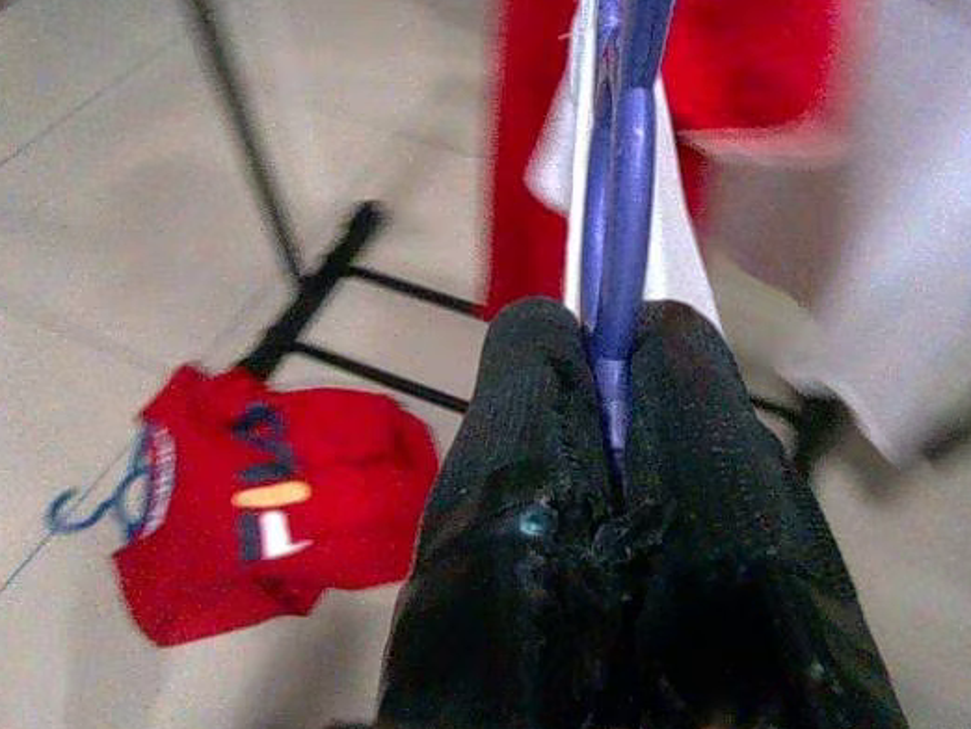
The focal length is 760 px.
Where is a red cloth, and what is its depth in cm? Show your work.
Position in the image: (205, 569)
Edge pixels: (256, 621), (296, 390)
Size in the image = √((296 − 256)² + (621 − 390)²) = 234 px
True size ≈ 24.7 cm
Distance from the camera = focal length × true size / size in the image = 760 × 24.7 / 234 = 80.2 cm
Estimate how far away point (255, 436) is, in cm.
84.6
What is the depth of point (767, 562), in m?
0.056
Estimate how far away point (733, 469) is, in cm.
6.3
